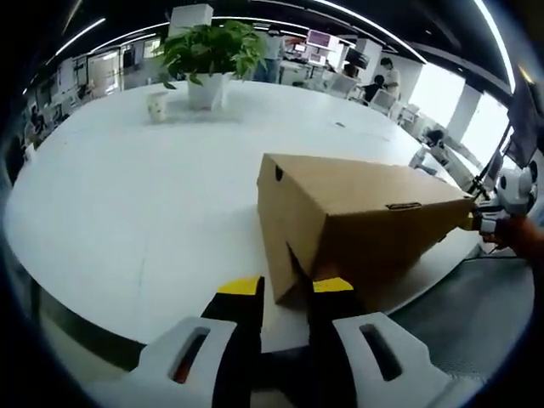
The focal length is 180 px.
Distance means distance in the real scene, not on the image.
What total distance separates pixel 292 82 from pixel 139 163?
3222 mm

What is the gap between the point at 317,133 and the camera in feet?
1.679

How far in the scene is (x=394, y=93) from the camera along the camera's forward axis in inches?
100.75

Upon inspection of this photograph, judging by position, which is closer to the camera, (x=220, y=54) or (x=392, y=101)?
(x=220, y=54)

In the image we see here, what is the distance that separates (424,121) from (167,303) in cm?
563.8

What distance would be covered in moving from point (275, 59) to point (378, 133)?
2395 mm

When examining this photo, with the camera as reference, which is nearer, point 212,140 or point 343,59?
point 212,140

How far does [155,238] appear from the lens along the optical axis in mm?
198

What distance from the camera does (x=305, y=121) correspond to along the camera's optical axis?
0.558 m

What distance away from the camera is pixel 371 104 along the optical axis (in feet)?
8.595

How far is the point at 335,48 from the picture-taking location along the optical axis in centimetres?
248.1

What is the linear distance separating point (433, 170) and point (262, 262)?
59.0cm

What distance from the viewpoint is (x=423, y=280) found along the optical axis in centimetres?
22.1

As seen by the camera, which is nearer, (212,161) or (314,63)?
(212,161)

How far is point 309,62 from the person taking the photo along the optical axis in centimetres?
276.9

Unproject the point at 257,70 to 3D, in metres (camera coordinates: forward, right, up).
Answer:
(2.304, -0.337, 1.981)

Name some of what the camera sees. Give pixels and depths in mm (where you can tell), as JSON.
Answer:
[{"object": "round white table", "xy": [127, 195], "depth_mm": 230}, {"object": "brown cardboard shoe box", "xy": [365, 221]}]

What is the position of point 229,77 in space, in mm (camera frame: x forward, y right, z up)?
(464, -160, 380)
